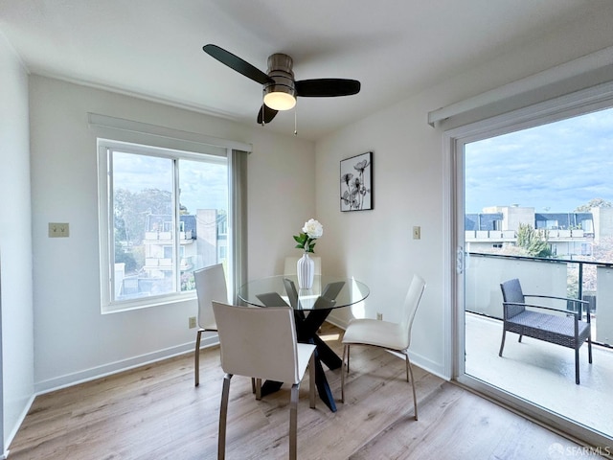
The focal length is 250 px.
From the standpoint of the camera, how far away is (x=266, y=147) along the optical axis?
310cm

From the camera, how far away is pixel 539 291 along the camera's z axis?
1733 millimetres

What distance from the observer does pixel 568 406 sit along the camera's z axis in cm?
159

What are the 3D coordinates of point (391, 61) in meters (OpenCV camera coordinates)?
(0.61, -1.21, 1.80)

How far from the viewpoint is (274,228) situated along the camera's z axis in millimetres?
3182

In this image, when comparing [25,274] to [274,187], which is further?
[274,187]

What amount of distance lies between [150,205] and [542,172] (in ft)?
10.5

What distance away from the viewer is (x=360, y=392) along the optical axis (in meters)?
1.91

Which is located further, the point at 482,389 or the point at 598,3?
the point at 482,389

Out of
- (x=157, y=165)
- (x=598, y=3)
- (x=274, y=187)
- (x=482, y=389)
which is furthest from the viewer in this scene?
(x=274, y=187)

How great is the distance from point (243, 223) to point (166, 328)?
1.29 m

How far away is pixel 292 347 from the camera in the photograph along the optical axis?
127 centimetres

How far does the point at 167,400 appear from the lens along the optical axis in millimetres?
1860

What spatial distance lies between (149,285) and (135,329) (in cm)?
40

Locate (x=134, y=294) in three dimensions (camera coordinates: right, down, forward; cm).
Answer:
(-164, 62, 239)

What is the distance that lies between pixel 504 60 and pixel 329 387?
8.54ft

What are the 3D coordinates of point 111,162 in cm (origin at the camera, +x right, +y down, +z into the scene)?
(-175, -61, 226)

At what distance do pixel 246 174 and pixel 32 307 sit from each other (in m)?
2.09

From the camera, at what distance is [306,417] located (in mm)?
1662

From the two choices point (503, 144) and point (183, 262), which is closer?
point (503, 144)

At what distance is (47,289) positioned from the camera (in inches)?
77.5

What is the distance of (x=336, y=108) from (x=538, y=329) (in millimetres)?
2449

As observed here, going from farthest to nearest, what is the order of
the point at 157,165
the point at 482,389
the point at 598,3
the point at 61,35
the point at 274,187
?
the point at 274,187 > the point at 157,165 > the point at 482,389 > the point at 61,35 > the point at 598,3
